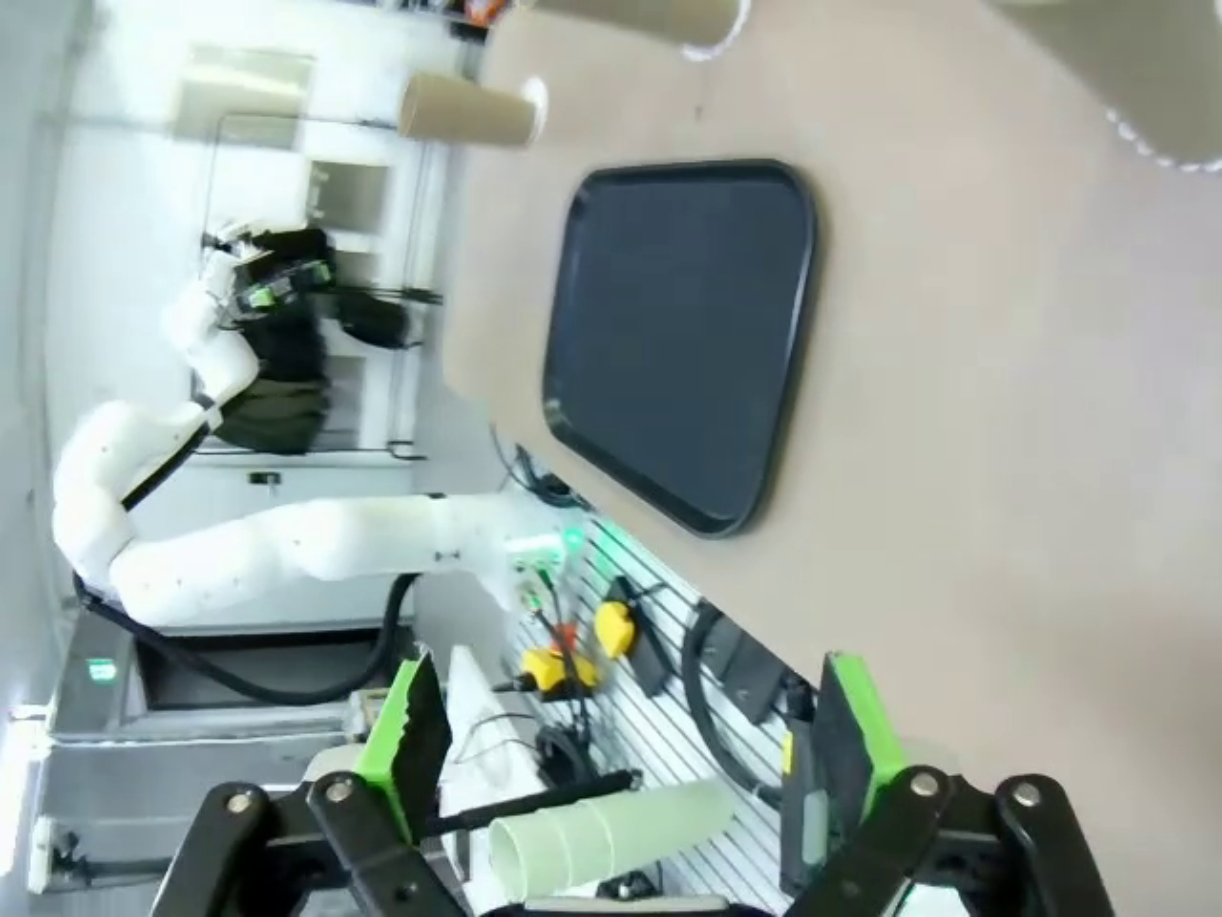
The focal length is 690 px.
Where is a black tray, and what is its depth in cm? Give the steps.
Position in the image: (680, 310)
Edges: (652, 502), (704, 162)
Size in pixels = sqrt((704 - 652)^2 + (502 - 162)^2) = 344 px
Real size: about 26.7 cm
Distance from the camera = focal length * real size / size in pixels = 690 * 26.7 / 344 = 53.6 cm
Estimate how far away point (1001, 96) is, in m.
0.279
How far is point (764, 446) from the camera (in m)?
0.449
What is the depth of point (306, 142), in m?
3.464
